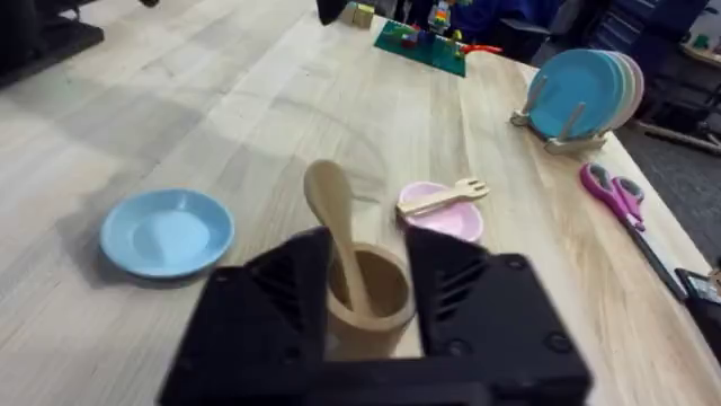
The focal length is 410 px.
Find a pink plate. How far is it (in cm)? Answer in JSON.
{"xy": [454, 220], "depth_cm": 36.8}
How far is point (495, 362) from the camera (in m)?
0.103
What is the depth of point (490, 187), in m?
0.436
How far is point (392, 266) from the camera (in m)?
0.235
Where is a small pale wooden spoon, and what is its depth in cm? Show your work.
Pixel: (327, 186)
Edges: (315, 161), (368, 293)
Apparent size = √((368 − 315)² + (293 − 161)²) = 142 px
Real size ≈ 8.2 cm
Distance = focal length × real size / apparent size = 410 × 8.2 / 142 = 23.7 cm
